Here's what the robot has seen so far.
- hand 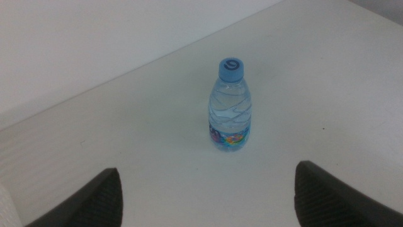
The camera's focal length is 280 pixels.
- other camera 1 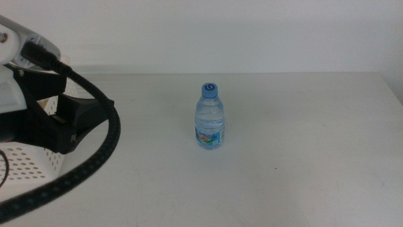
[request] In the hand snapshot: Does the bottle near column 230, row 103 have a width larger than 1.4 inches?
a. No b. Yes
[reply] b
